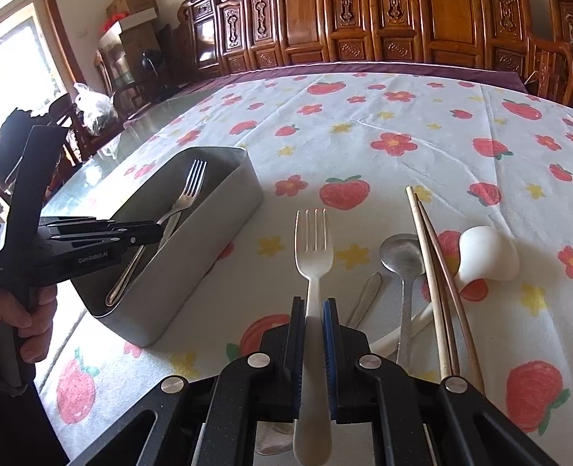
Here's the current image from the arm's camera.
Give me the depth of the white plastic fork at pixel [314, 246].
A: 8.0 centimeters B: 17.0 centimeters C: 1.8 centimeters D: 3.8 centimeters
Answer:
B
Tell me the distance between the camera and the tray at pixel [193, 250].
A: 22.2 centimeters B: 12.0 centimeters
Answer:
A
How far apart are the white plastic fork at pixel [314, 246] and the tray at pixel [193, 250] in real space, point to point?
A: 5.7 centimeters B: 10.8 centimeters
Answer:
B
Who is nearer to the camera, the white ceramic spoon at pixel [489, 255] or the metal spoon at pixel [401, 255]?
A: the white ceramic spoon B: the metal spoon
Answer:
A
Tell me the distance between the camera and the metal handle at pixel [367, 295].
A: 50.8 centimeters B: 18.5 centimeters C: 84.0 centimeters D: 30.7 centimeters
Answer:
B
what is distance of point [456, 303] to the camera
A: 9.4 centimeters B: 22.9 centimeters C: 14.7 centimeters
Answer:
C
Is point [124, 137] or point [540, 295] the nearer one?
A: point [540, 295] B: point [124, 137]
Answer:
A
